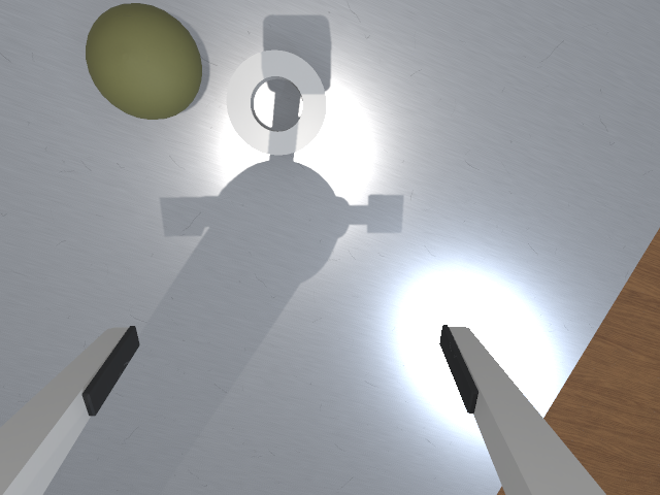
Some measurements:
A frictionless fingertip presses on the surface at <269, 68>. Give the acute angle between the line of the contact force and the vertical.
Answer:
roughly 0 degrees
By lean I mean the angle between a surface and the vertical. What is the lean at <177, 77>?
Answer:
roughly 39 degrees
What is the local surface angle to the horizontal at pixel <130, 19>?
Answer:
roughly 38 degrees
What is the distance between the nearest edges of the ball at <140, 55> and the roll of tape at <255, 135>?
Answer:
roughly 1.5 centimetres
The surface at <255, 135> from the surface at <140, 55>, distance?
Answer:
roughly 7.5 centimetres
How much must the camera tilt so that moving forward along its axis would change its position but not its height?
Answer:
roughly 72 degrees
